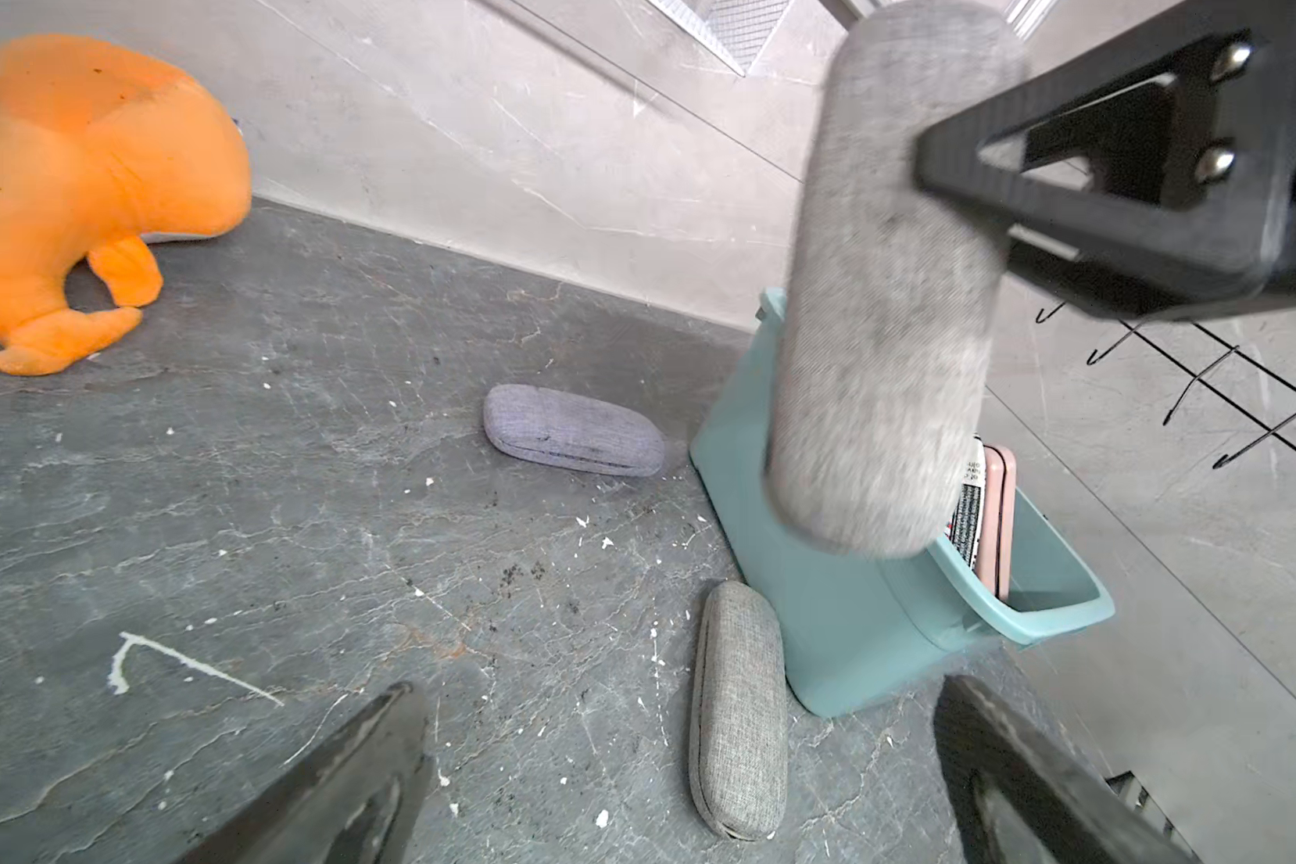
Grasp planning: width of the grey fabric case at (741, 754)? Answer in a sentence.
The width of the grey fabric case at (741, 754) is 6.4 cm.
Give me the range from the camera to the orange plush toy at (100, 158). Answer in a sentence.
The orange plush toy at (100, 158) sits 31.3 cm from the camera.
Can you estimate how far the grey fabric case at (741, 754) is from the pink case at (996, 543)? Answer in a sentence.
Between the pink case at (996, 543) and the grey fabric case at (741, 754), the distance is 25.7 cm.
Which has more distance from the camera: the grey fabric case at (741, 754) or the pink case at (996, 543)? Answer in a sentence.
From the camera's viewpoint, the farther of the pink case at (996, 543) and the grey fabric case at (741, 754) is the pink case.
